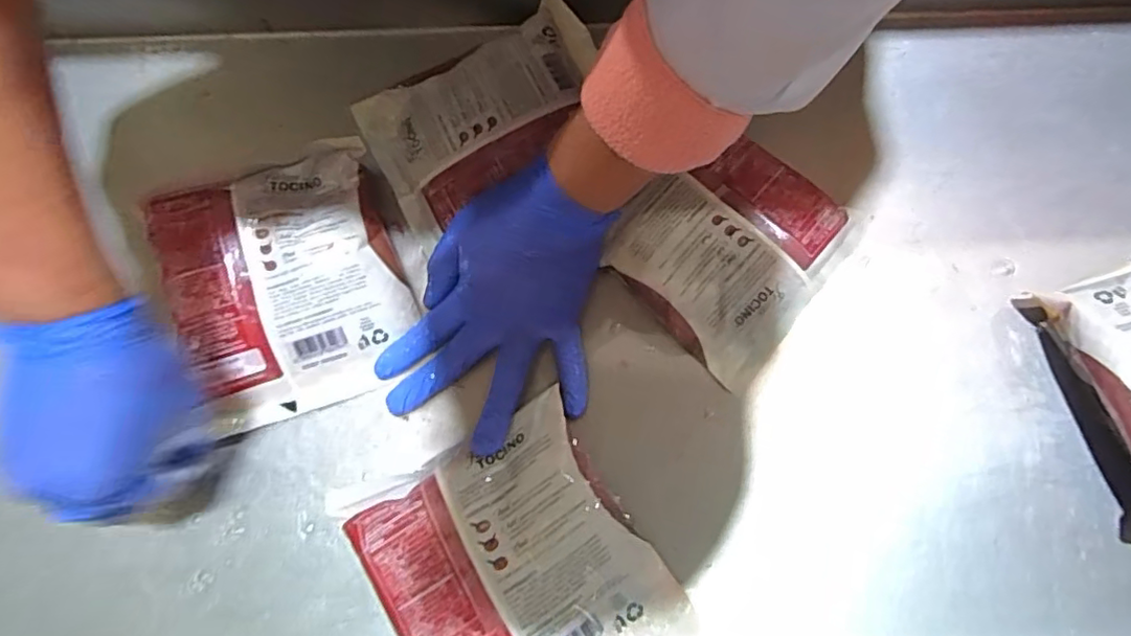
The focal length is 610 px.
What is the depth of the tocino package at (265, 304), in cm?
38.2
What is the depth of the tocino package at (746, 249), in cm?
40.1
